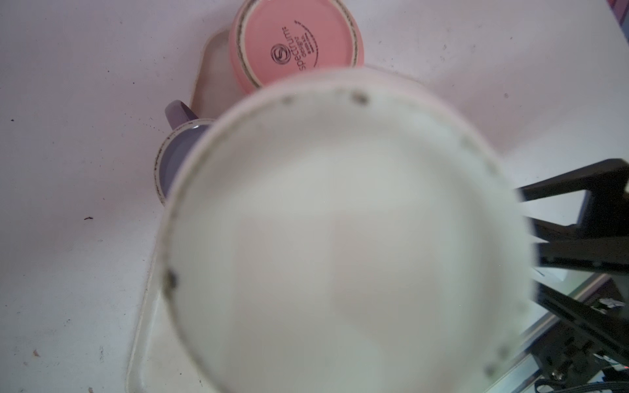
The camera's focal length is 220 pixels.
Need depth of the surface at <237, 70> from the camera. Round it. Say it as you would aloud.

Five inches.

What's the camera's distance to the surface at <104, 87>? Round it. Say it as you would aloud.

Nine inches.

Does the surface at <128, 344> or the surface at <428, 50> sit farther from the camera?

The surface at <428, 50>.

From where the camera stands, is the surface at <83, 93> or the surface at <498, 116> closer?

The surface at <83, 93>.

From this vantage point, how far off is the surface at <186, 28>? Round it. Say it as you would aloud.

Nine inches.

distance from the surface at <83, 93> to the surface at <237, 70>? Round it. Say it as you would aloud.

Nine inches.

